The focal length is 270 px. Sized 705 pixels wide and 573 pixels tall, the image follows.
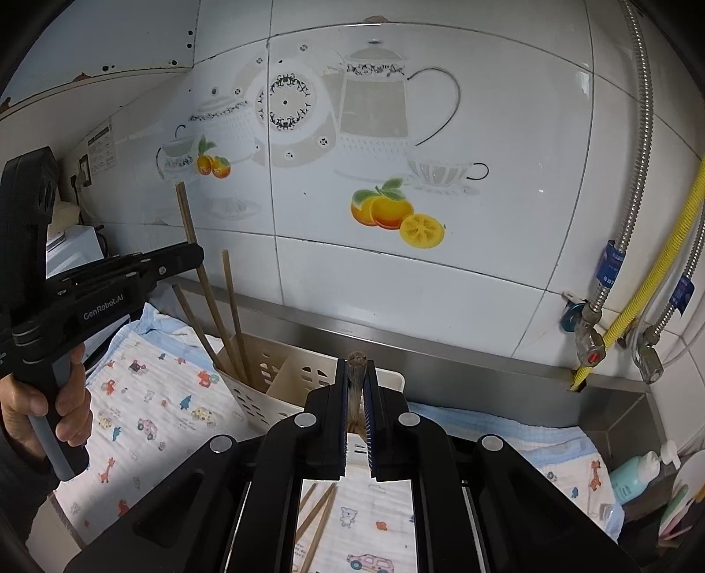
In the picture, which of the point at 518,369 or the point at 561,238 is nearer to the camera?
the point at 561,238

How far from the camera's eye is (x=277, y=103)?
226mm

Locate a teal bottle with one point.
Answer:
(635,474)

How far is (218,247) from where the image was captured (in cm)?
37.1

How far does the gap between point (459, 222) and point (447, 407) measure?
269 millimetres

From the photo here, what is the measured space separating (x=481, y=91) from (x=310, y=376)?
34.5cm

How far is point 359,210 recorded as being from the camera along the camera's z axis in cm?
27.5

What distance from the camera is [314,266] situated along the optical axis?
1.100 ft

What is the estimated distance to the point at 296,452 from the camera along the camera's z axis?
0.07 metres

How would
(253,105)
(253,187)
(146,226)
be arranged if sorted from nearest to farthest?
(253,105), (253,187), (146,226)

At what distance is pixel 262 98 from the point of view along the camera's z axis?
22.4cm

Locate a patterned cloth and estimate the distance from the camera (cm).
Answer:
[154,397], 35.3 cm

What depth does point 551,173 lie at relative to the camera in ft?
0.60

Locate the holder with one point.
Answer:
[273,388]

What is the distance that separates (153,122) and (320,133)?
30.2cm

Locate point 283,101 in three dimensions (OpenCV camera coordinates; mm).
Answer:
(-72, -209, 223)

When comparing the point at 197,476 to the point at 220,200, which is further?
the point at 220,200

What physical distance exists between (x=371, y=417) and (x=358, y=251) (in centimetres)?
23.8

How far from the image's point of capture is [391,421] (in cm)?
8.1

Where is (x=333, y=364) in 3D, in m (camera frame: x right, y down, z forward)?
(-0.019, 0.068, 0.279)
